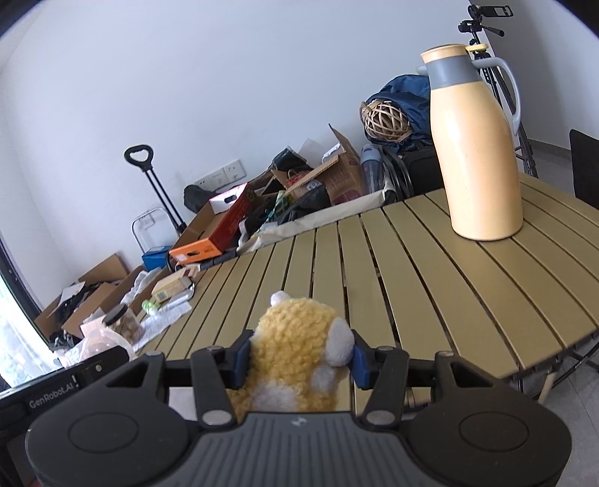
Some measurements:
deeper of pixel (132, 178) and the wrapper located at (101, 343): pixel (132, 178)
